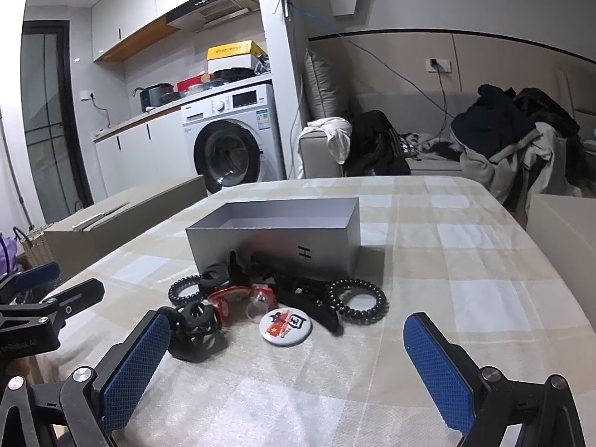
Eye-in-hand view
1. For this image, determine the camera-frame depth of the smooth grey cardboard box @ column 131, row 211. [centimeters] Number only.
57.1
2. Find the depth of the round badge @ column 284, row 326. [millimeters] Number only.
221
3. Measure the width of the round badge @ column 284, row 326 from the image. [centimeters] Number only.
4.3
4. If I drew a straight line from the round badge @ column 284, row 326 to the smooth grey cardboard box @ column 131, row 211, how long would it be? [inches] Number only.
20.4
